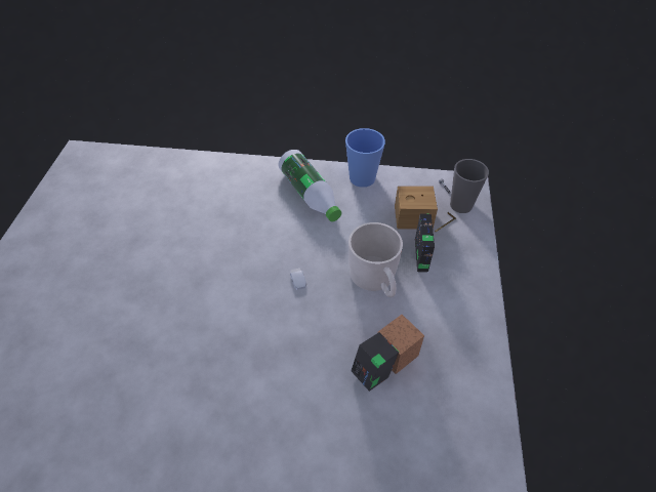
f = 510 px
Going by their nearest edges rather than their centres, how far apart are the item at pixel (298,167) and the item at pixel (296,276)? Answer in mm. 120
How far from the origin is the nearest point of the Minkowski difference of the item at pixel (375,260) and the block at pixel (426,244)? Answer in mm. 39
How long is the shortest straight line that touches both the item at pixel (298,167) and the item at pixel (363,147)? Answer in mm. 63
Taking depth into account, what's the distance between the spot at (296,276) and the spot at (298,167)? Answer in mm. 249
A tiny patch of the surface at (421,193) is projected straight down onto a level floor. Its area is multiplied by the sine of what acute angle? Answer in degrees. 90
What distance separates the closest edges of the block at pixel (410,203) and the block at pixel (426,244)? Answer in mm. 28
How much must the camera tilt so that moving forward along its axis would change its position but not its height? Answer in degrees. 50
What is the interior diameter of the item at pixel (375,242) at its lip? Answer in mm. 87
